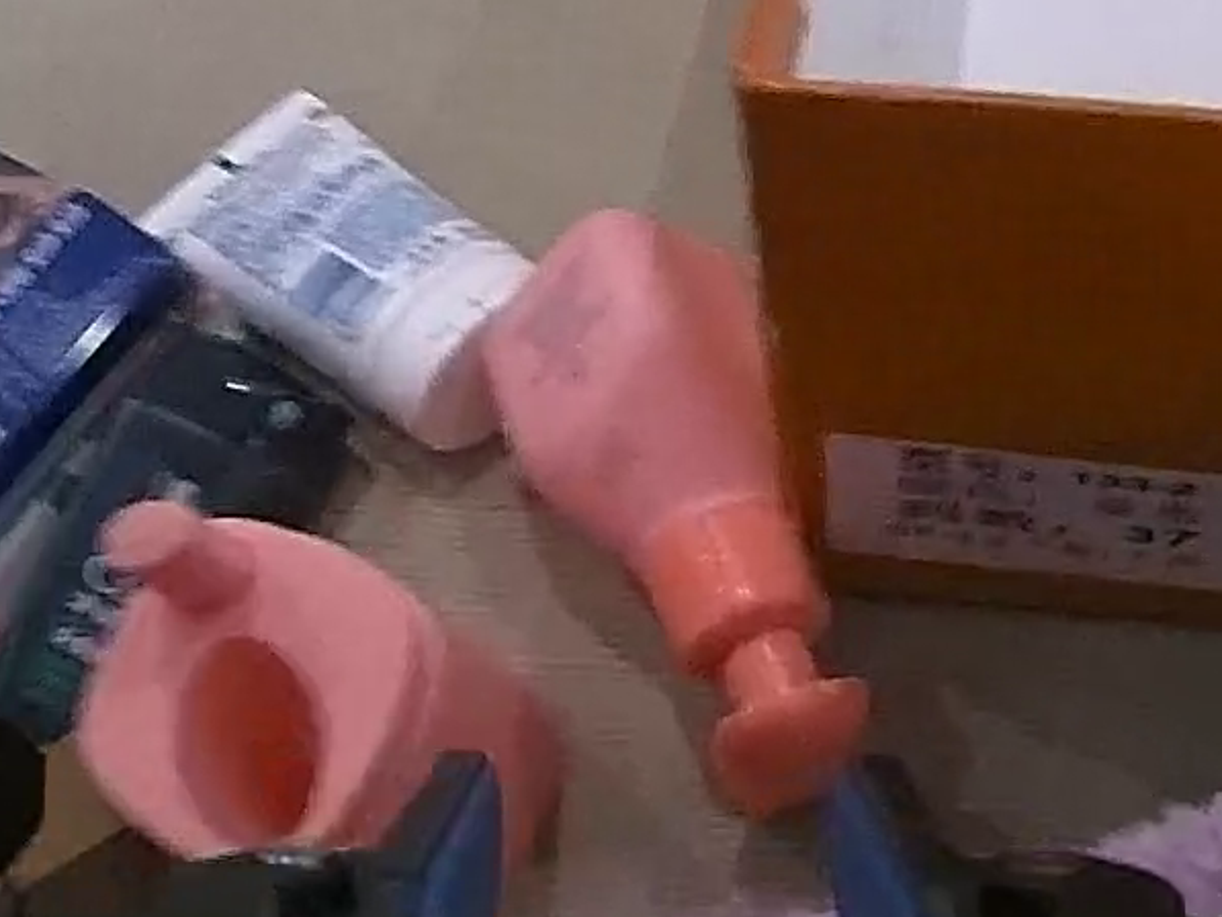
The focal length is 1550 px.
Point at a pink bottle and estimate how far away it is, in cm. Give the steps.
Pixel: (631, 381)
Endpoints: (588, 217), (757, 816)
Apparent size = sqrt((757 - 588)^2 + (816 - 217)^2) = 622 px
Actual size ≈ 10.6 cm
Depth = focal length * actual size / apparent size = 1550 * 10.6 / 622 = 26.4 cm
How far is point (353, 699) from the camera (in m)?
0.20
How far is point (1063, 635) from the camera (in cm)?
26.1
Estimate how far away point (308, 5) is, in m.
0.41
